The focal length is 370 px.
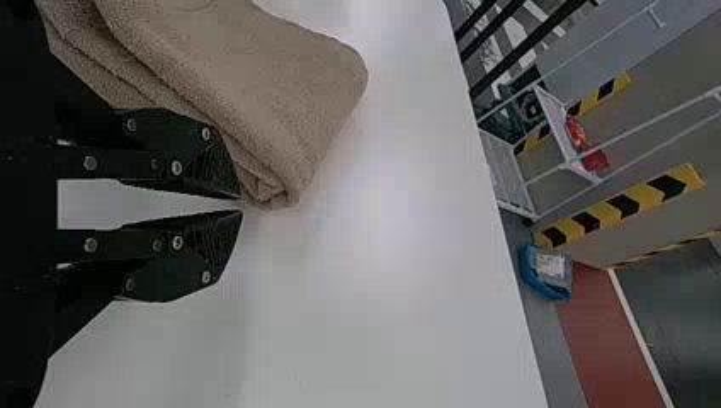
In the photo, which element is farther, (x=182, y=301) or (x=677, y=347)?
(x=677, y=347)

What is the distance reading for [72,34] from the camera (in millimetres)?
245

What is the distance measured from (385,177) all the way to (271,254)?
15.0 centimetres

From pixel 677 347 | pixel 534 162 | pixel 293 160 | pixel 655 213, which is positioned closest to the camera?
pixel 293 160

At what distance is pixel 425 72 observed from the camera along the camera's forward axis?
520 millimetres

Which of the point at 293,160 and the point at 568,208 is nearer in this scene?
the point at 293,160

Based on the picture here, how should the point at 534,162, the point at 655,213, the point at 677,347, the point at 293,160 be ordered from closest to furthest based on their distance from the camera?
the point at 293,160, the point at 655,213, the point at 534,162, the point at 677,347

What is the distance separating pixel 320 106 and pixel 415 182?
128 millimetres

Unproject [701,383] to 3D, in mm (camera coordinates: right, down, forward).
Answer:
(2373, 1281, 2603)

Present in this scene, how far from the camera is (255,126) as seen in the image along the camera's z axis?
26.3 centimetres

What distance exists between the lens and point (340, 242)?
29.3 cm

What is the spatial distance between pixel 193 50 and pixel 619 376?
2555mm

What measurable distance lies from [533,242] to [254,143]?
218.5 cm

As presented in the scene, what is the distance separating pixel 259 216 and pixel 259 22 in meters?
0.190

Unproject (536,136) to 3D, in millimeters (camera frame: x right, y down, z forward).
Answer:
(1075, -414, 2320)

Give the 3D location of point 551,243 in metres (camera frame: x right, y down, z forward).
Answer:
(1.066, 0.239, 2.110)

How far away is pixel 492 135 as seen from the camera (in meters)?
2.453

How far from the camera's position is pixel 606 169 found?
6.099ft

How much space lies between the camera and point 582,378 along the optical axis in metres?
1.805

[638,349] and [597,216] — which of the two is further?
[638,349]

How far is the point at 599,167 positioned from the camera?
1765 millimetres

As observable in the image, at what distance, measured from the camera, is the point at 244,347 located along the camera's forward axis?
0.705 feet

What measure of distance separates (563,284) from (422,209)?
1820 mm
